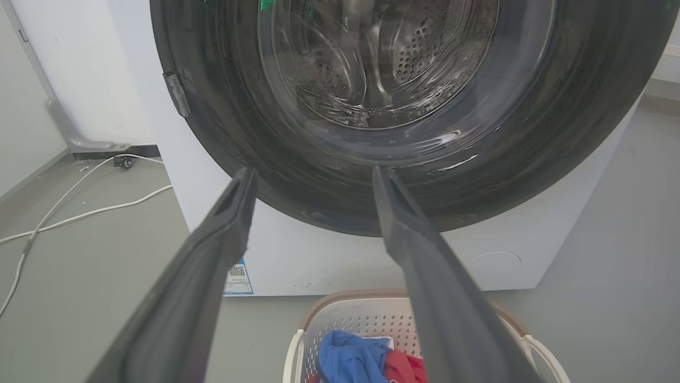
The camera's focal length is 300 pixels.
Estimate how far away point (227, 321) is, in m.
0.555
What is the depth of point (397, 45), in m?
0.360
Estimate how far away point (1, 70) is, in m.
0.808
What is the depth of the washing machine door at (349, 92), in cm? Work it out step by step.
Physical size ≈ 48.3 cm
Opposite edges: (169, 92), (641, 92)
Size in pixels = 641 - 169 = 472 px
Depth = focal length · physical size / size in pixels = 300 · 48.3 / 472 = 30.7 cm
